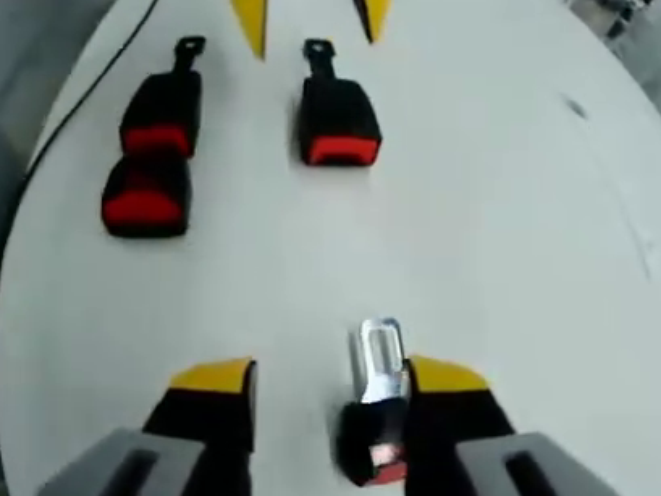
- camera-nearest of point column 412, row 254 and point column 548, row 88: point column 412, row 254
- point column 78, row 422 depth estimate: 0.131 m
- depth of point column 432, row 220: 0.228 m
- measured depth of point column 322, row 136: 0.203 m
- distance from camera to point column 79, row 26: 0.243 m
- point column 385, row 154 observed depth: 0.245 m
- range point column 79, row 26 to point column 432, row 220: 0.413 m
